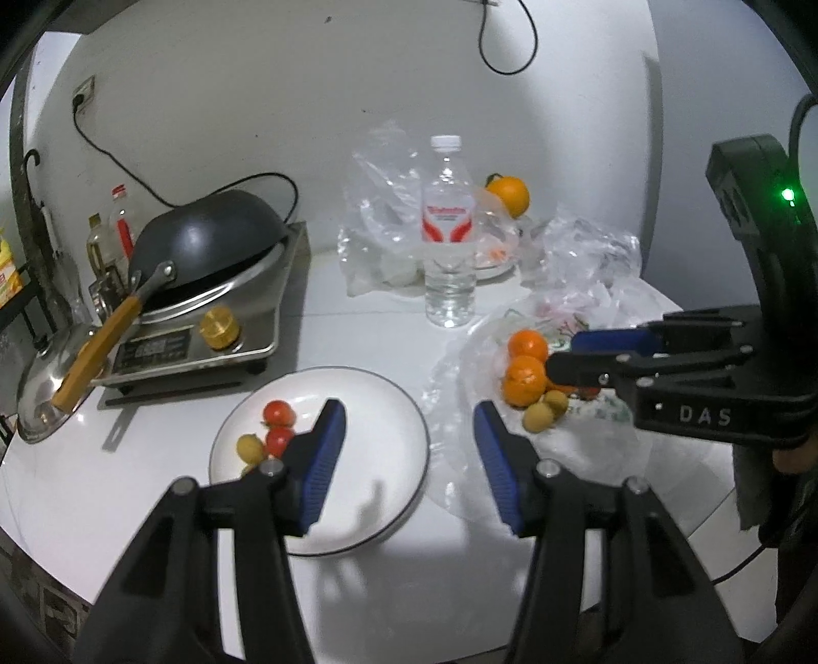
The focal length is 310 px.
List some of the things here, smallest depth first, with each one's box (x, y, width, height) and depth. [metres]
- small yellow-brown fruit: [236, 434, 31, 31]; 0.215 m
- white plate: [209, 367, 219, 189]; 0.221 m
- red cherry tomato: [265, 426, 29, 33]; 0.222 m
- clear plastic bag: [421, 277, 290, 251]; 0.228 m
- small yellow-brown fruit: [522, 402, 34, 32]; 0.238 m
- small yellow-brown fruit: [542, 390, 27, 29]; 0.248 m
- red cherry tomato: [263, 400, 33, 27]; 0.249 m
- orange fruit: [502, 355, 45, 53]; 0.250 m
- silver induction cooker: [92, 222, 217, 173]; 0.268 m
- orange fruit: [508, 329, 41, 35]; 0.287 m
- clear plastic water bottle: [422, 135, 54, 193]; 0.306 m
- clear plastic bag: [519, 204, 123, 86]; 0.330 m
- clear plastic bag: [338, 121, 181, 175]; 0.404 m
- white plate: [475, 260, 40, 21]; 0.455 m
- orange fruit: [485, 176, 45, 43]; 0.553 m

